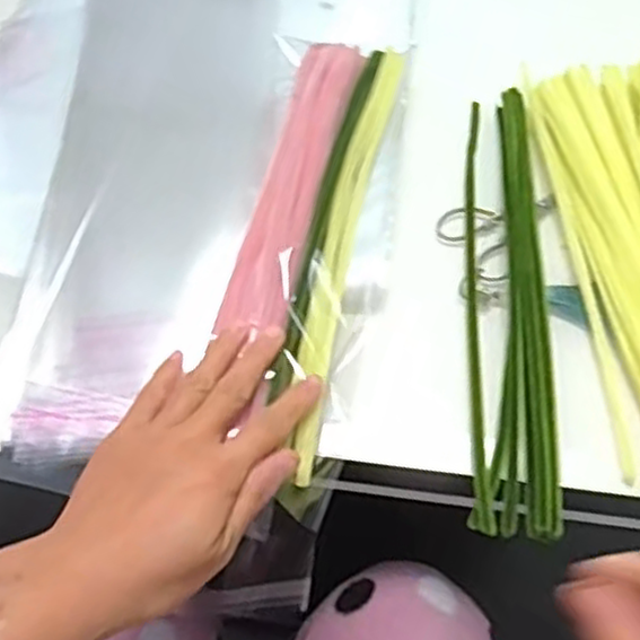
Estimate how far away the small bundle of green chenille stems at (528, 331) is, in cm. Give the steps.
Endpoints: (505, 92), (516, 534)
Real size: about 25.7 cm
Apparent size = sqrt((516 - 505)^2 + (534 - 92)^2) = 442 px
Focal length: about 800 px
Depth = focal length * real size / apparent size = 800 * 25.7 / 442 = 46.5 cm
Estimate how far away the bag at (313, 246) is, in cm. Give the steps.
Endpoints: (354, 51), (270, 397)
Real size: about 21.2 cm
Apparent size = sqrt((354 - 270)^2 + (397 - 51)^2) = 356 px
Depth = focal length * real size / apparent size = 800 * 21.2 / 356 = 47.6 cm
